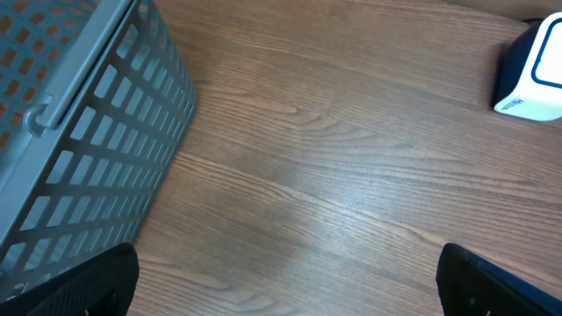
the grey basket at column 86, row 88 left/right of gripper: left
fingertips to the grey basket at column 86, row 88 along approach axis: 119 mm
